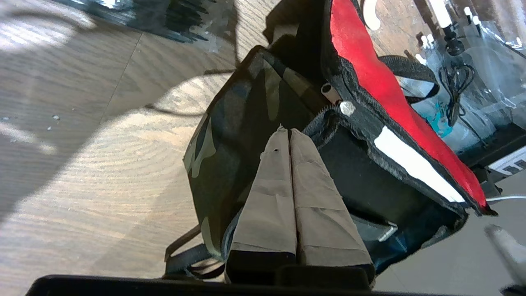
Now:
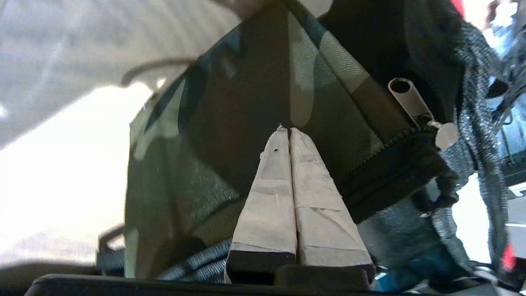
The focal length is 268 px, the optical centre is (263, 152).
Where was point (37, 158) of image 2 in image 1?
[131, 202]
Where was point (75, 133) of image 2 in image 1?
[156, 181]
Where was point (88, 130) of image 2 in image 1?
[164, 178]
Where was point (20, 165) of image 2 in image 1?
[121, 208]
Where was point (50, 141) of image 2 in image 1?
[141, 188]
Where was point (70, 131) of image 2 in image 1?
[153, 180]
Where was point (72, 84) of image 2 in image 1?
[158, 149]
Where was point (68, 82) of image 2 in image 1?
[155, 148]
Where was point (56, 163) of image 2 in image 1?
[142, 204]
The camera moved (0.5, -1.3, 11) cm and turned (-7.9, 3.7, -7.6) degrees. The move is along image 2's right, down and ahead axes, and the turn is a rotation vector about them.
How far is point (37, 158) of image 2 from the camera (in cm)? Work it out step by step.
Match in image 1: (131, 202)
Lens distortion: small
With the camera's turn undone = (131, 202) rotated by (7.9, -3.7, 7.6) degrees = (107, 146)
Shift in x = 107 - 37 = 70 px
Pixels from centre = 107 - 263 = -156 px
Depth = (focal length · move right - pixels from centre · move ahead) / shift = (268 · 0.5 - (-156) · 11) / 70 = (134 - (-1716)) / 70 = 1850 / 70 = 26.4 cm
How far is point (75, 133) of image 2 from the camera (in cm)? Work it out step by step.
Match in image 1: (156, 181)
Lens distortion: small
With the camera's turn undone = (156, 181) rotated by (7.9, -3.7, 7.6) degrees = (135, 128)
Shift in x = 135 - 75 = 60 px
Pixels from centre = 135 - 263 = -128 px
Depth = (focal length · move right - pixels from centre · move ahead) / shift = (268 · 0.5 - (-128) · 11) / 60 = (134 - (-1408)) / 60 = 1542 / 60 = 25.7 cm
